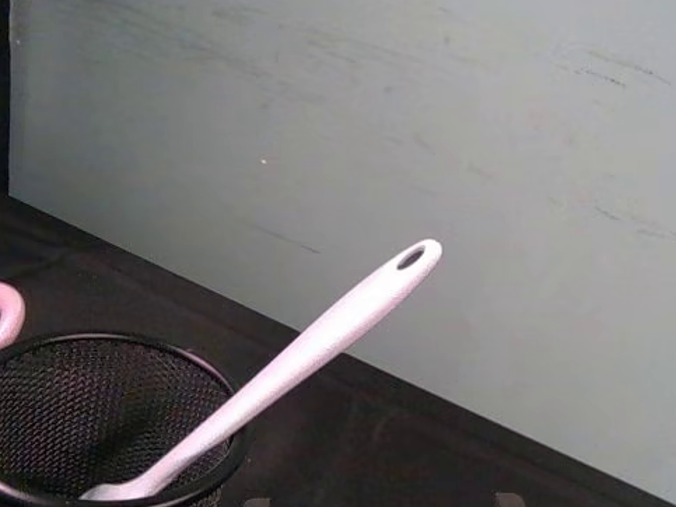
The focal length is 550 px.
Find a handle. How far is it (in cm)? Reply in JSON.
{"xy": [356, 313], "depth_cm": 17.6}
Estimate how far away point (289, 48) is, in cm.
68.3
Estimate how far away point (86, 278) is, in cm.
42.9
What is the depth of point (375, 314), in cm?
17.5
